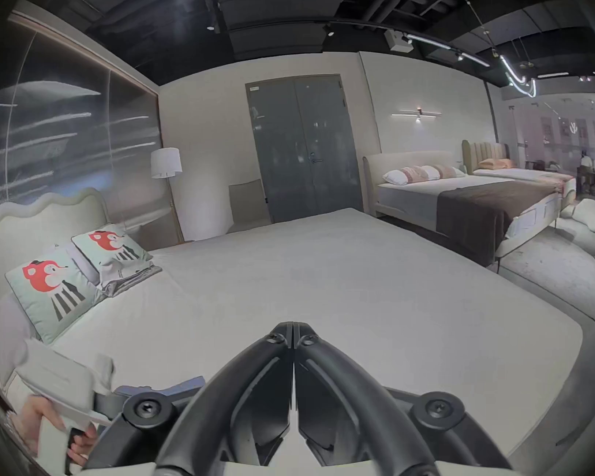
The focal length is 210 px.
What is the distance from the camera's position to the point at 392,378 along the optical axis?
0.25 meters

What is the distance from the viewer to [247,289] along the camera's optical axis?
0.61m

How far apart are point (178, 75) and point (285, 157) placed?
2249 millimetres

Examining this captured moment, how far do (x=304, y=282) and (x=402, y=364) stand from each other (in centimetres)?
36.8

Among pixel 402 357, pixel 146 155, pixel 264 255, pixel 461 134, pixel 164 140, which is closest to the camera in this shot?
pixel 402 357

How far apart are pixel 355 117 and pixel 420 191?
164.7cm

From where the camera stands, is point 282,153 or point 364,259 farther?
point 282,153

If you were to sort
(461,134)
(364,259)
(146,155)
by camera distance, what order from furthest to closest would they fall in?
(461,134), (146,155), (364,259)

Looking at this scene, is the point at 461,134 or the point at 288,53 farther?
the point at 461,134

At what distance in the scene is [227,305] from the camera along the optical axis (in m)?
0.54

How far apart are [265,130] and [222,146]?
2.093 ft

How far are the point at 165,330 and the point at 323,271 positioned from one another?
49.4cm

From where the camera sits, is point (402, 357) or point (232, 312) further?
point (232, 312)

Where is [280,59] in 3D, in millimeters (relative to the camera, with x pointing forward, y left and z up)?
(2345, 264, 2645)

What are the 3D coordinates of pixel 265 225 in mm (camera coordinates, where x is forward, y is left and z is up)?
(1879, 295, 118)

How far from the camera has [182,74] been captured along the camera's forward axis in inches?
87.16

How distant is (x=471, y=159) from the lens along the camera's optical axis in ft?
9.52

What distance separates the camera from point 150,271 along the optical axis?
0.87 metres

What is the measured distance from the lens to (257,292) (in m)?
0.59

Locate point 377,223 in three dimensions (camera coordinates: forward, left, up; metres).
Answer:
(1.012, -0.406, 0.073)

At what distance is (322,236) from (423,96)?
3.68 metres

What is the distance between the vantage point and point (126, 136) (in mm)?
1611

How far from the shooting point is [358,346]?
0.33m
